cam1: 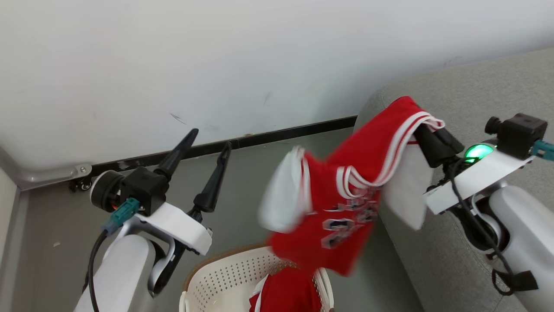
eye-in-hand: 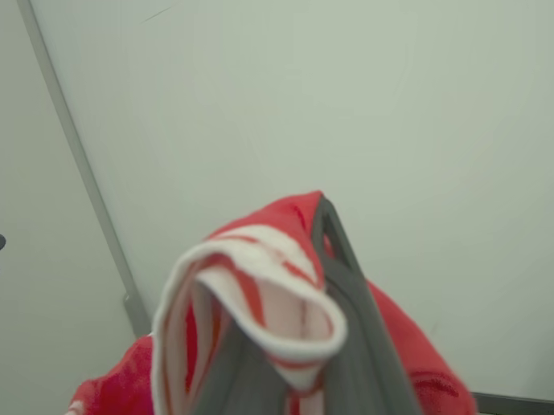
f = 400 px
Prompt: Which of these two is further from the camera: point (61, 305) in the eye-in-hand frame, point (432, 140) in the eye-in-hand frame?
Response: Of point (61, 305) in the eye-in-hand frame and point (432, 140) in the eye-in-hand frame, the one with the larger depth is point (61, 305) in the eye-in-hand frame.

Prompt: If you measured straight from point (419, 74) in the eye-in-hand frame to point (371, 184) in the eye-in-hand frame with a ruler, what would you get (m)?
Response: Going straight from point (419, 74) in the eye-in-hand frame to point (371, 184) in the eye-in-hand frame covers 0.187 meters.

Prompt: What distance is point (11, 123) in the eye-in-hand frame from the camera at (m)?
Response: Point (11, 123) in the eye-in-hand frame lies at roughly 0.862 meters from the camera.

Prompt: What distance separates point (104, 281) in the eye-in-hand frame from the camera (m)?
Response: Point (104, 281) in the eye-in-hand frame sits 1.009 meters from the camera.

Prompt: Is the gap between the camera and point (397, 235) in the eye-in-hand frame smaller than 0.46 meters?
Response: No

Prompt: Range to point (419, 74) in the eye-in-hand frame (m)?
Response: Point (419, 74) in the eye-in-hand frame appears at a camera distance of 0.595 meters.

